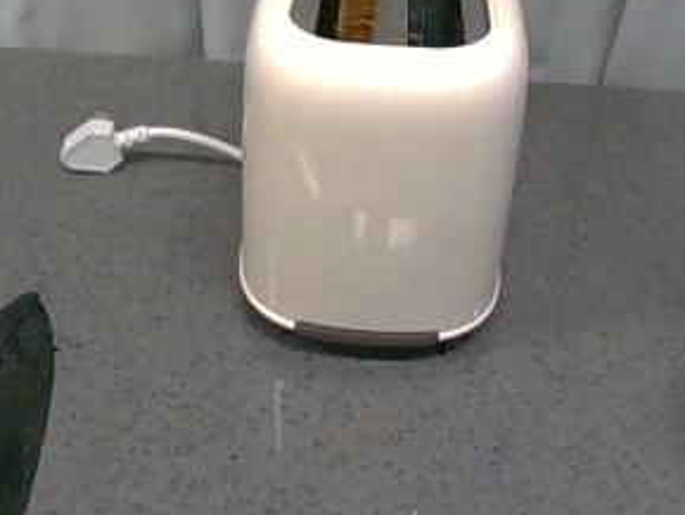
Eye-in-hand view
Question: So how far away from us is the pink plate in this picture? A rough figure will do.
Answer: pink plate not found

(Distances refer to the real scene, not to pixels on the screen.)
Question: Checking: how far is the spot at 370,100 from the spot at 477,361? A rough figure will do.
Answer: about 6 inches

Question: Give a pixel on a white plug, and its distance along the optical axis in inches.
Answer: 93,145, 23 inches

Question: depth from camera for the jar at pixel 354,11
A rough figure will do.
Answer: jar not found

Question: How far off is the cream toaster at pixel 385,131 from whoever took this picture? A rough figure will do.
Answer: about 16 inches

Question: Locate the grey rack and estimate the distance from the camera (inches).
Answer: grey rack not found

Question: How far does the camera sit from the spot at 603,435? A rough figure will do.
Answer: about 18 inches

